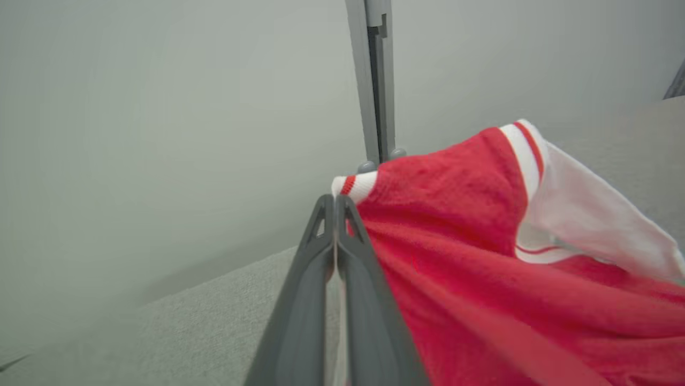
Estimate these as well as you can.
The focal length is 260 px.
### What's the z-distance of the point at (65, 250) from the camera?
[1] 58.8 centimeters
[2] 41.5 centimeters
[2] 41.5 centimeters

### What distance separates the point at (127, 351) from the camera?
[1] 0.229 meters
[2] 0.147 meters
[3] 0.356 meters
[1] 0.229 meters

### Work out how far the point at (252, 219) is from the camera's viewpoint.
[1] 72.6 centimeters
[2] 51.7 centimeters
[2] 51.7 centimeters

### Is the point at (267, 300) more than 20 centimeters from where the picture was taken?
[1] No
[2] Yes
[2] Yes

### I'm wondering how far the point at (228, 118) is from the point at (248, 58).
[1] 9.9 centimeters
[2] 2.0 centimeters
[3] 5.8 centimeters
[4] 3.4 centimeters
[1] 9.9 centimeters

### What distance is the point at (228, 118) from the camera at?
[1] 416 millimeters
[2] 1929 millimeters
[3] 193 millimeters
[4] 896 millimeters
[1] 416 millimeters

